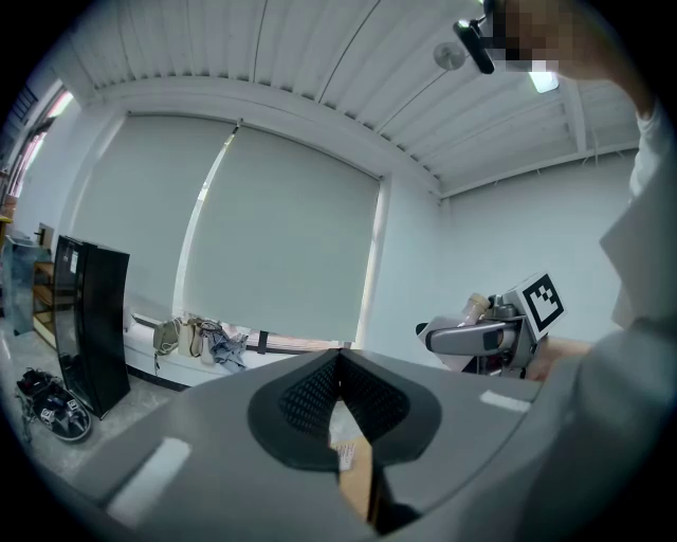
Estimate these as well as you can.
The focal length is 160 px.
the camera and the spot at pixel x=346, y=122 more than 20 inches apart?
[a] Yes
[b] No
a

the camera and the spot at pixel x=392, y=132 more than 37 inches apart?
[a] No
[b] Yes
b

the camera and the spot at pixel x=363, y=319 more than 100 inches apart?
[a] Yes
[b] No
b

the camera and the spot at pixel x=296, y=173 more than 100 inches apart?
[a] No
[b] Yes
a

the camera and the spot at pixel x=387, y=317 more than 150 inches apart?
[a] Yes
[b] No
b

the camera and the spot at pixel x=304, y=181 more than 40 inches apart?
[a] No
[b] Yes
b

